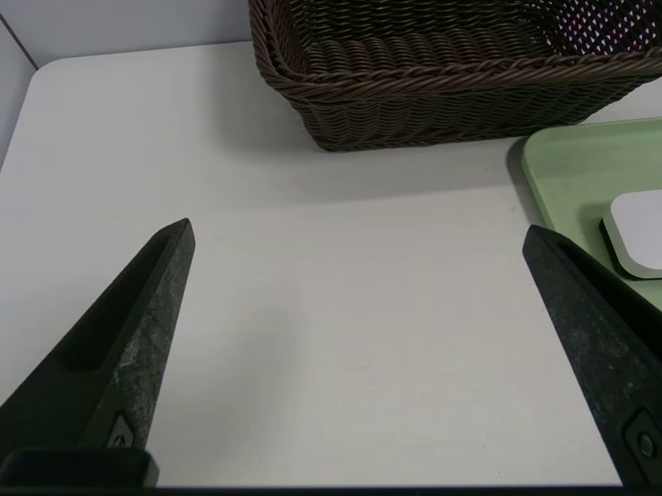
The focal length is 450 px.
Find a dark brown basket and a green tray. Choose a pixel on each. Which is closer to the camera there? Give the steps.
Dark brown basket: pixel (402, 73), depth ≈ 27.1 cm
Green tray: pixel (592, 162), depth ≈ 35.2 cm
Compare the depths: 27.1 < 35.2
Closer to the camera: dark brown basket
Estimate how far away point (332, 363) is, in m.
0.28
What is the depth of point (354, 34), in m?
0.42
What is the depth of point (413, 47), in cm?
41.6
